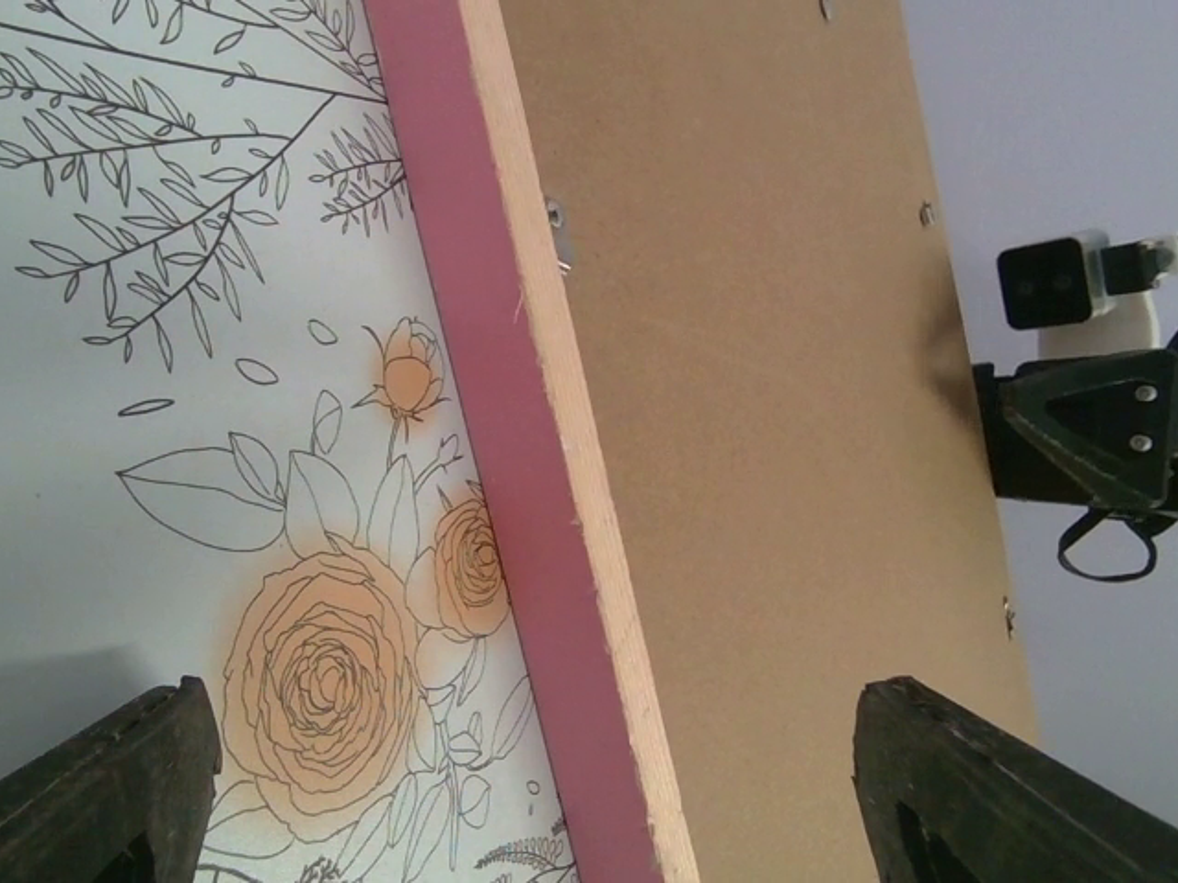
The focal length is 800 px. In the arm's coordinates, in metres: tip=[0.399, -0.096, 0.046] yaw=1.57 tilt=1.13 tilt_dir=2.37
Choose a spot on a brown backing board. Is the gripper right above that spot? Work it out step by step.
Brown backing board: at (812, 584)
Where the gripper would land: (313, 716)
Offset right in the picture ~ 0.221 m
Offset up in the picture ~ 0.033 m
Picture right, in the arm's axes = (cos(yaw), sin(yaw)) = (cos(1.57), sin(1.57)) = (0.001, 1.000)
Picture up, in the arm's axes = (-sin(yaw), cos(yaw)) = (-1.000, 0.001)
Move = offset right * picture right + offset up * picture up = 0.221 * (0.001, 1.000) + 0.033 * (-1.000, 0.001) = (-0.033, 0.221) m
Target = tip + move = (0.399, -0.096) + (-0.033, 0.221) = (0.366, 0.125) m
Length of the move = sqrt((-0.033)**2 + 0.221**2) = 0.223 m
Lined up (within 0.02 m)? 0.223 >= 0.02, so no
